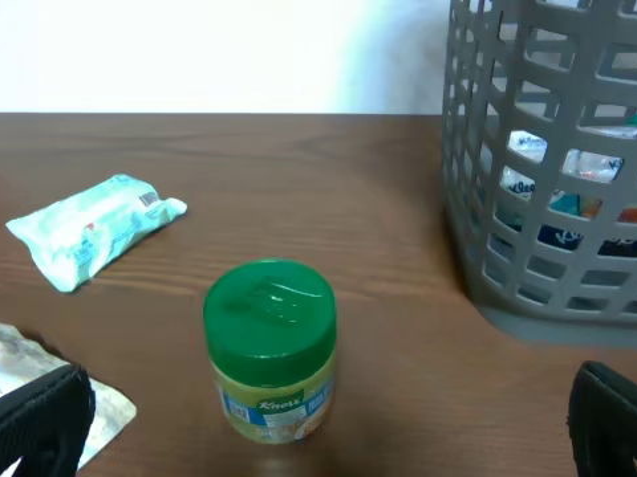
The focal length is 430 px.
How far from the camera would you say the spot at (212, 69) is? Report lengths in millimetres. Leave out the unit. 580
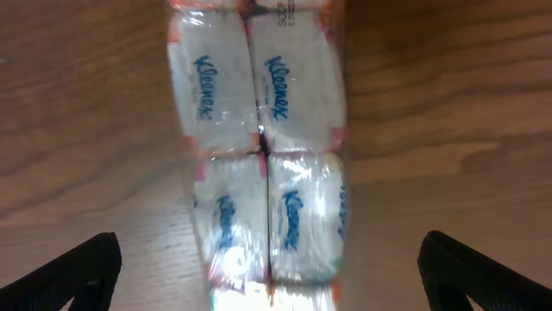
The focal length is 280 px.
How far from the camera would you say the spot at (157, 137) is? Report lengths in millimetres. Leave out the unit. 176
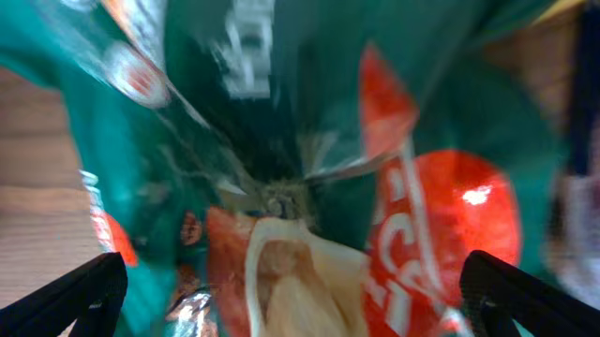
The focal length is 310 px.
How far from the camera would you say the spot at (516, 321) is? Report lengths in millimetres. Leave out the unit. 65
